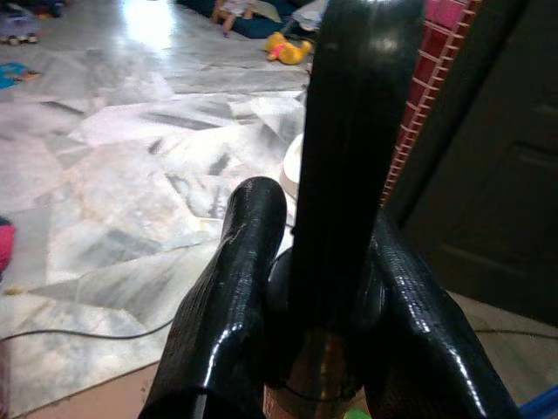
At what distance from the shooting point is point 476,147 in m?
0.844

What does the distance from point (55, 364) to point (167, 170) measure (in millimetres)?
732

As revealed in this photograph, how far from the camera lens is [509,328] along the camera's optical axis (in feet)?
3.439

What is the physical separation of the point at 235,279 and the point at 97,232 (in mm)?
1146

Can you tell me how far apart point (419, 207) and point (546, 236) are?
1.051 feet

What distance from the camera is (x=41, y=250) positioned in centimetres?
98.7

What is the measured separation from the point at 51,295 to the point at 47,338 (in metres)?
0.117

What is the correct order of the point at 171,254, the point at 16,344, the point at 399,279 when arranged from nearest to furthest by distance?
1. the point at 399,279
2. the point at 16,344
3. the point at 171,254

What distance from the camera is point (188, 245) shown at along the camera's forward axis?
108.4cm

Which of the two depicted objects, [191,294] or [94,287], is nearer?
[191,294]

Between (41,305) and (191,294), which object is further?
(41,305)

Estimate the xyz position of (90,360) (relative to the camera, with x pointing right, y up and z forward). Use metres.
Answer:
(-0.439, -0.349, 0.803)

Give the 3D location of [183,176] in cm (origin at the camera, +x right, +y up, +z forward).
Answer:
(-36.5, 11.9, 131.1)

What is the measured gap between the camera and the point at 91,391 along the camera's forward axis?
2.495ft

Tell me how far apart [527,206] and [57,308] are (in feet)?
3.957

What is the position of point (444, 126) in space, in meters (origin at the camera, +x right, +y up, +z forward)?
(0.384, 0.195, 0.827)

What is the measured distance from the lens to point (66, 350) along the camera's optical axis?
31.93 inches

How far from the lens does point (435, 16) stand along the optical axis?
2.245 ft

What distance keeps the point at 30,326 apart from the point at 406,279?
40.42 inches

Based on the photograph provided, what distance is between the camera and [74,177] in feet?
4.003

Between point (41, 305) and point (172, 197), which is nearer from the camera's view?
point (41, 305)

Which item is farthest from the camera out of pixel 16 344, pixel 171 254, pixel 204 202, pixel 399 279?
pixel 204 202

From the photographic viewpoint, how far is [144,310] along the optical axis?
2.981 ft
